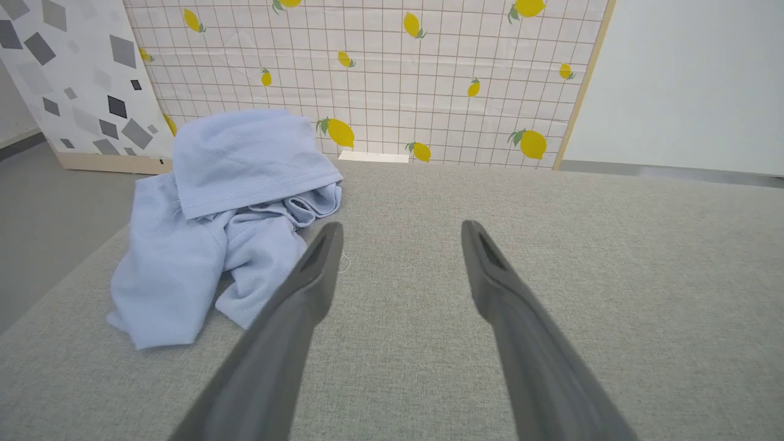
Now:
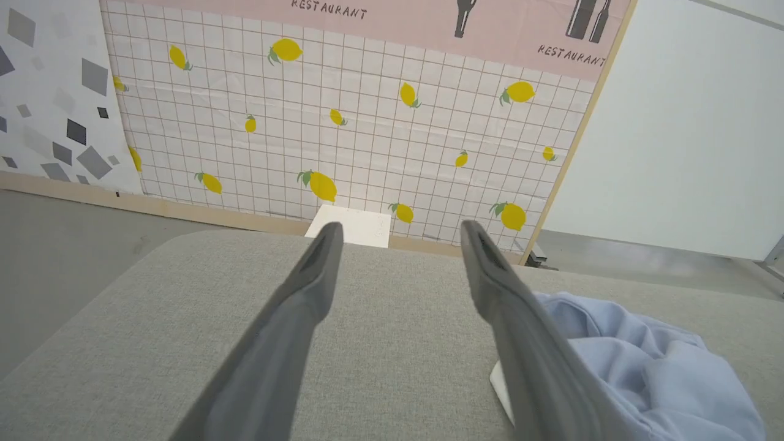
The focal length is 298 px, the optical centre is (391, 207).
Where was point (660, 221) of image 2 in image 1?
[700, 140]
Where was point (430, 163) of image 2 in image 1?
[442, 96]
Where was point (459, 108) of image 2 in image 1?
[466, 32]
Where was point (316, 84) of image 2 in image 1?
[321, 27]
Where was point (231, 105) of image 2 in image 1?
[246, 61]
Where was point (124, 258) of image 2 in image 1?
hidden
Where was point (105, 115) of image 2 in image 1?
[138, 87]
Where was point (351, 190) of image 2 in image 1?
[368, 134]
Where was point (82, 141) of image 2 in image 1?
[123, 114]
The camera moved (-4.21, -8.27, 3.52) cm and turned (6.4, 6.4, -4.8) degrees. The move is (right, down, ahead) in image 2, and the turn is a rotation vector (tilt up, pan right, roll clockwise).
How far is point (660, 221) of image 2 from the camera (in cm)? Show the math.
Same point in image 1: (700, 140)
Lens distortion: too large to triangulate
Depth ≈ 112.0 cm
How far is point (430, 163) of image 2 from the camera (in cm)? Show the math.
Same point in image 1: (442, 96)
Lens distortion: small
Without the rotation = (442, 96) rotated by (-6.4, -6.4, 4.8) degrees = (414, 137)
Shift in y = 137 - 163 = -26 px
Pixels from centre = 137 - 207 = -70 px
Depth = (focal length × move down - pixels from centre × move ahead) / shift = (298 × (-8.27) - (-70) × 3.52) / (-26) = (-2464.46 - (-246.4)) / (-26) = -2218.06 / (-26) = 85.3 cm
